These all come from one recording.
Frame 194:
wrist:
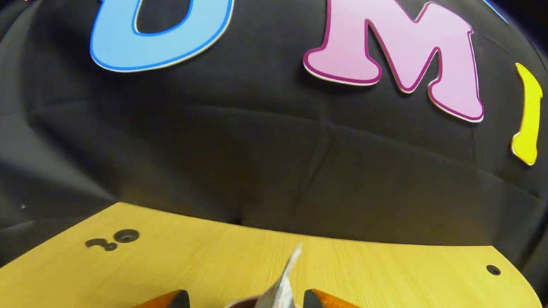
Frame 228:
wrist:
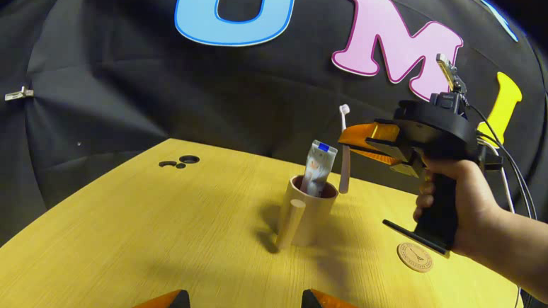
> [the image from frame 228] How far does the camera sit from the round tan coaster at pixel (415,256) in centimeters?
approximately 34.1 cm
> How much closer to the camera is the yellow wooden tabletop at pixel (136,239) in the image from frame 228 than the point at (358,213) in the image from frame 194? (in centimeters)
11.9 cm
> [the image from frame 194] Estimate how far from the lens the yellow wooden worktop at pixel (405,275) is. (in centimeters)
approximately 29.6 cm
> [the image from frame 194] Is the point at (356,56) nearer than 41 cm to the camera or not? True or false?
true
